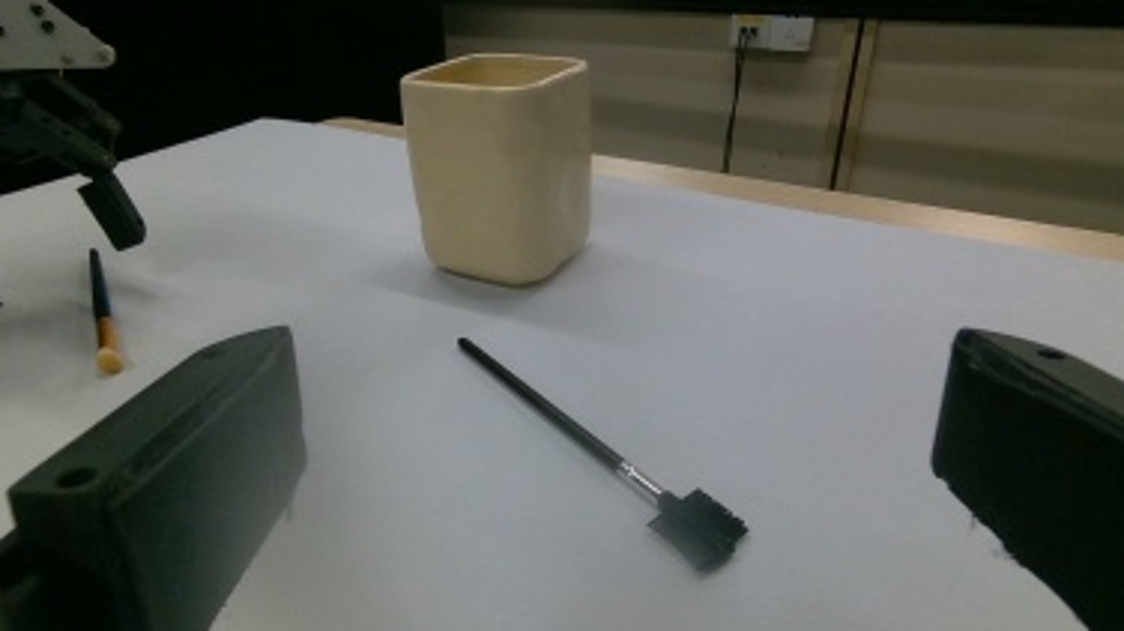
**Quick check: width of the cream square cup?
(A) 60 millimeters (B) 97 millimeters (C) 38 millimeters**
(B)

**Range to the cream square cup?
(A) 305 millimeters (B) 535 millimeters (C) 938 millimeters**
(A)

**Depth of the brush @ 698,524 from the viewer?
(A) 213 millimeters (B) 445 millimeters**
(A)

